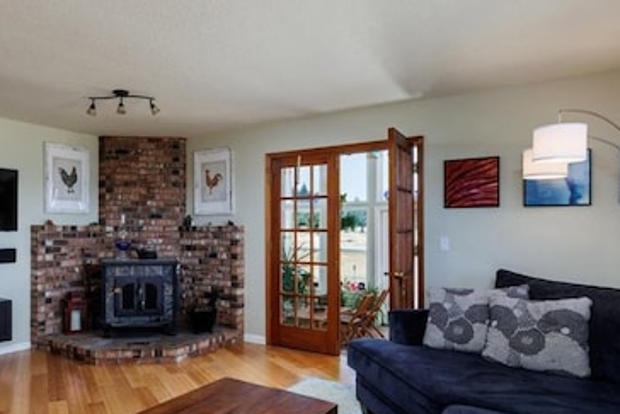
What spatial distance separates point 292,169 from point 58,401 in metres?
3.12

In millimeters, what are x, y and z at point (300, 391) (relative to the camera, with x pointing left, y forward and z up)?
(90, 3582, -1404)

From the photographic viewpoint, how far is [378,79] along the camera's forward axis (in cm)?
370

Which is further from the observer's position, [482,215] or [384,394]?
[482,215]

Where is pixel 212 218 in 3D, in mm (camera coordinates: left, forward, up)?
(1161, 5382, -142)

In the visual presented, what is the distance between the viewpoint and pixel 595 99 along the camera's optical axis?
149 inches

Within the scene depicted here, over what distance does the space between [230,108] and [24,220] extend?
2.41 meters

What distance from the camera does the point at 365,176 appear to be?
658 centimetres

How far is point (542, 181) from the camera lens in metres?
3.89

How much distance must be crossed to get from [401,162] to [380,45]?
99cm

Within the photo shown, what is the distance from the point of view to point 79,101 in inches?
149

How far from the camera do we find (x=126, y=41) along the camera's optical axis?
2656 millimetres

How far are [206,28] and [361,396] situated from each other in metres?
2.42

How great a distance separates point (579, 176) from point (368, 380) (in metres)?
2.18

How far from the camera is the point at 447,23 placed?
2751 mm

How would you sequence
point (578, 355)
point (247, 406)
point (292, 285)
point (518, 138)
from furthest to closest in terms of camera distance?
1. point (292, 285)
2. point (518, 138)
3. point (578, 355)
4. point (247, 406)

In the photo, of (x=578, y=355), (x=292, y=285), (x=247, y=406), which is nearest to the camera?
(x=247, y=406)

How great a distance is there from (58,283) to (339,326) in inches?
117

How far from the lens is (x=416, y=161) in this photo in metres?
4.30

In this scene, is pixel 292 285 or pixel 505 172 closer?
pixel 505 172

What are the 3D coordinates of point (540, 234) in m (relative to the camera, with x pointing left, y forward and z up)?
(-1.68, 3.91, -0.22)

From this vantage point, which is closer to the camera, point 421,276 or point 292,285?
point 421,276

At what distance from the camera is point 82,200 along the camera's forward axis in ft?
16.3
